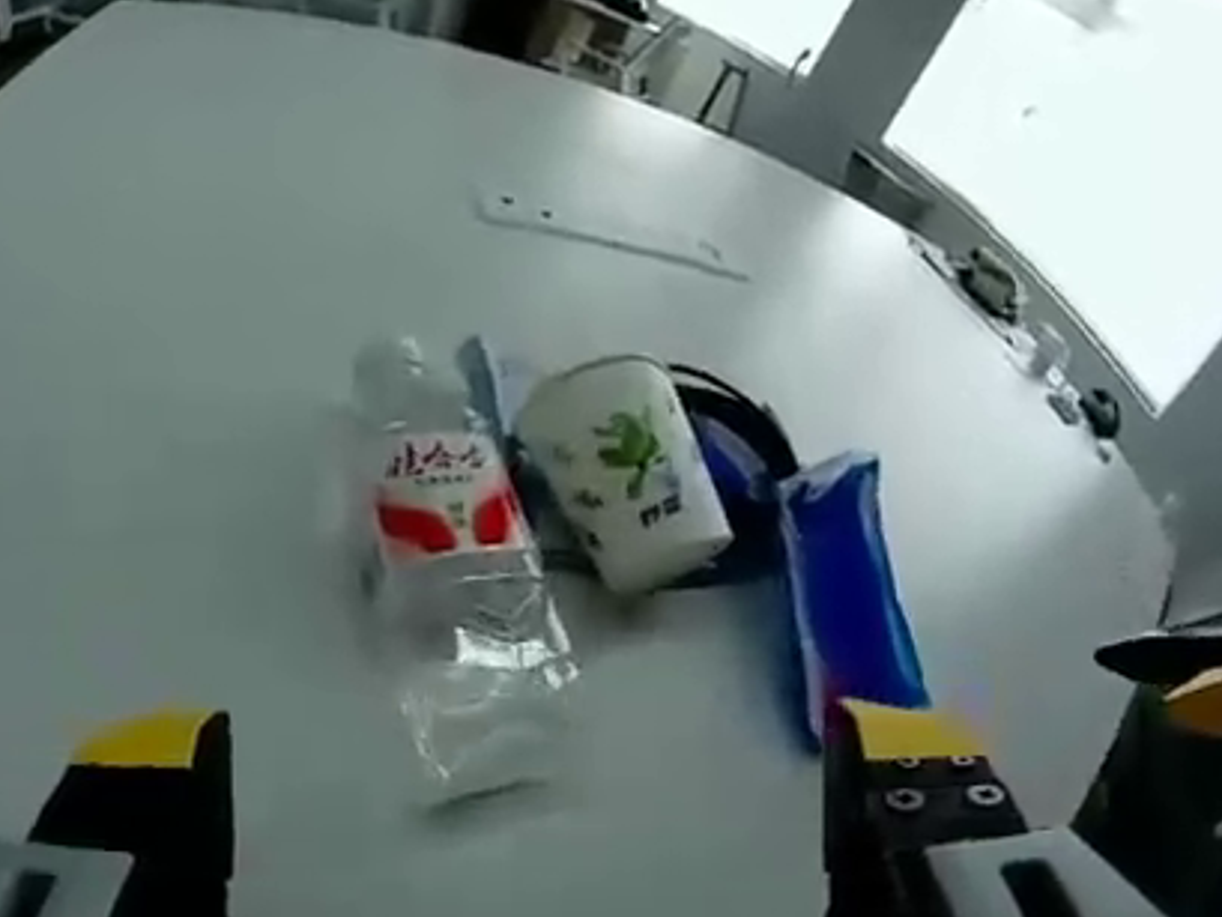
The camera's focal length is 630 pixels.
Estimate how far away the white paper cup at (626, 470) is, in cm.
24.3
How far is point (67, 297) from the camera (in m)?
0.252
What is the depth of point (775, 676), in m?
0.264
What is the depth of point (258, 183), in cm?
38.0
